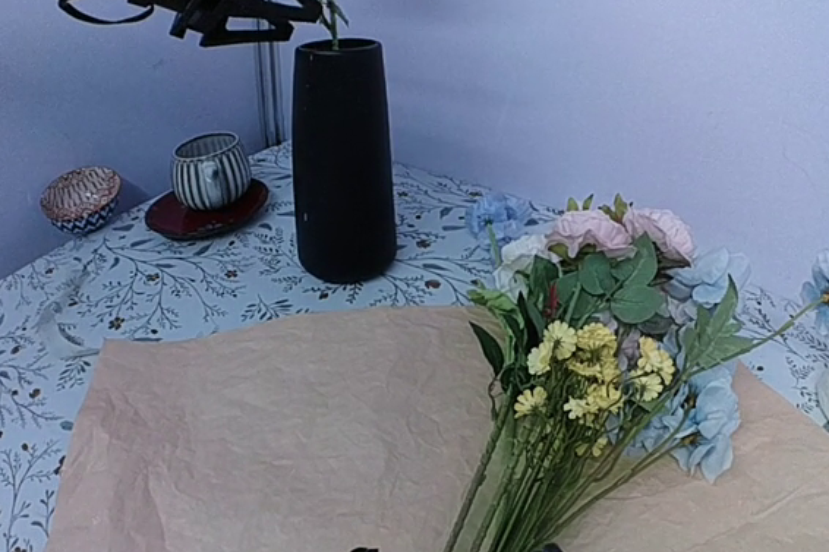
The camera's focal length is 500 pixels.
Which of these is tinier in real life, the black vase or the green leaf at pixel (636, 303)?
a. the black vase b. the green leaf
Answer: b.
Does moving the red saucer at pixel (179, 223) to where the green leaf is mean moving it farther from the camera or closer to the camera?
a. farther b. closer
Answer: b.
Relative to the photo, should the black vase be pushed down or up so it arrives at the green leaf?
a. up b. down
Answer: b.
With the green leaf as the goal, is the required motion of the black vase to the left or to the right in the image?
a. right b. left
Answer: a.
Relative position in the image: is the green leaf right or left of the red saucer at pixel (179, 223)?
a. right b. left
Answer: a.
